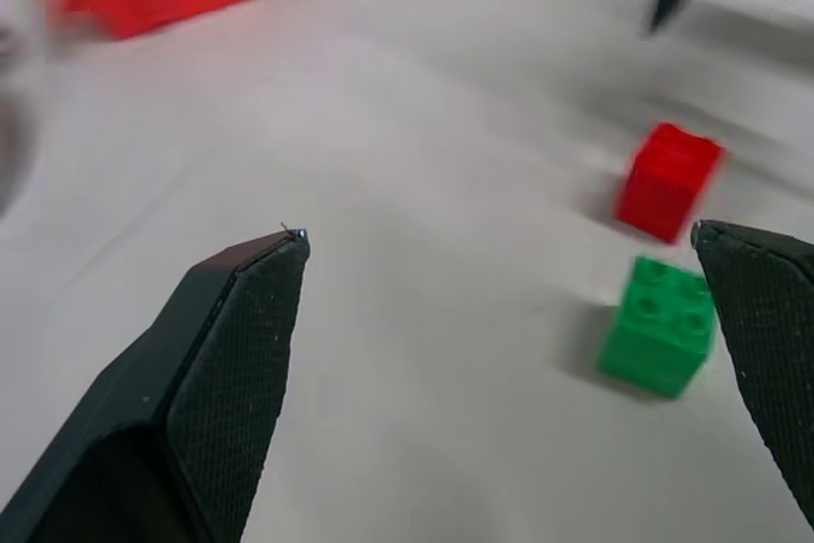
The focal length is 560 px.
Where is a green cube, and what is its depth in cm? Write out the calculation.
Pixel: (660, 339)
Opposite edges: (618, 311), (711, 346)
Apparent size = √((711 - 618)² + (346 - 311)²) = 99 px
Real size ≈ 2.9 cm
Distance from the camera = focal length × real size / apparent size = 560 × 2.9 / 99 = 16.4 cm
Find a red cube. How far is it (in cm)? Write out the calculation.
Pixel: (675, 162)
Opposite edges: (641, 230), (690, 133)
Apparent size = √((690 - 641)² + (230 - 133)²) = 109 px
Real size ≈ 4.5 cm
Distance from the camera = focal length × real size / apparent size = 560 × 4.5 / 109 = 23.1 cm
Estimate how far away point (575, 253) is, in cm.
24.0
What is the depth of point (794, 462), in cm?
7.3
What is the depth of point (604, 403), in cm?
19.4
